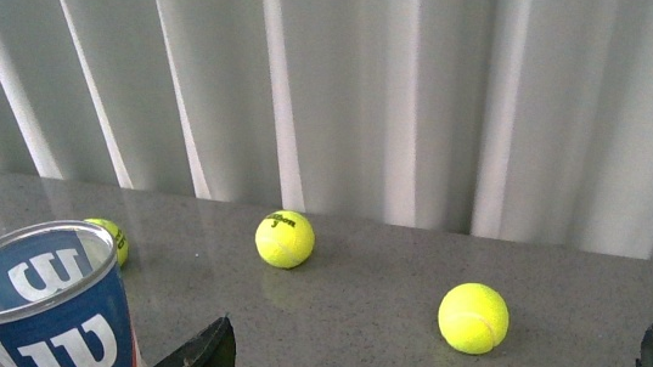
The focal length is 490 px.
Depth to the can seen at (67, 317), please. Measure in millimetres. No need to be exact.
About 226 mm.

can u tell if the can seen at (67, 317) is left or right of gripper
Left.

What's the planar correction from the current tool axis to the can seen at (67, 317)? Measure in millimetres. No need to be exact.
160 mm left; 81 mm down.

